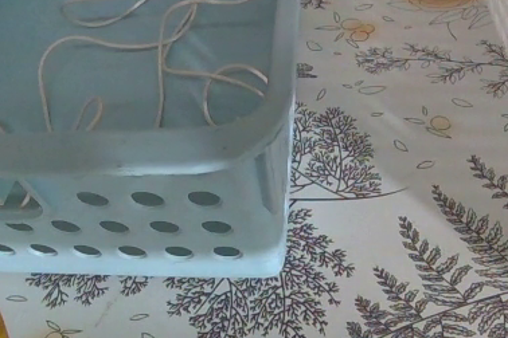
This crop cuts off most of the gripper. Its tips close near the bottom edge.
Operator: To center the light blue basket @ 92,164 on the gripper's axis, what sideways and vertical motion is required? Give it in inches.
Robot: 1.4 inches left; 0.8 inches up
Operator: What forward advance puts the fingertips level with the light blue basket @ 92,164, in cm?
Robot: roughly 2.3 centimetres
